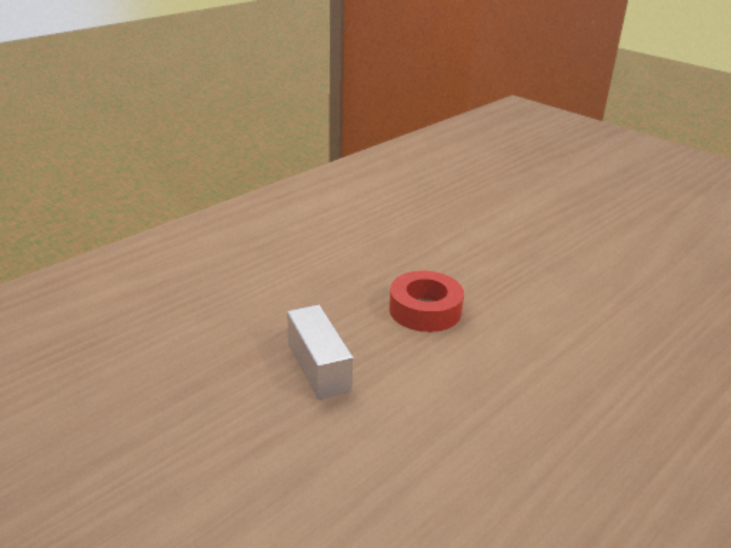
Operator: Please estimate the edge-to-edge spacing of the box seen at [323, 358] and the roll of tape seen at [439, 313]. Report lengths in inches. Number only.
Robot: 2.4
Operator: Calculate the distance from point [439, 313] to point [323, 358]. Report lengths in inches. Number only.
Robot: 4.3
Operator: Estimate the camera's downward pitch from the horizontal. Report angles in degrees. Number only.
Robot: 32
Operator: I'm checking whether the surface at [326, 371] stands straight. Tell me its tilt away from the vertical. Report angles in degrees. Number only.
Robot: 1
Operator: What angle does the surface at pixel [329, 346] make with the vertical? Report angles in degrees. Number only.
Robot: 90
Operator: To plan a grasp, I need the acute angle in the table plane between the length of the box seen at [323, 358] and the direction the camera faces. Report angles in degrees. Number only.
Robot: 24
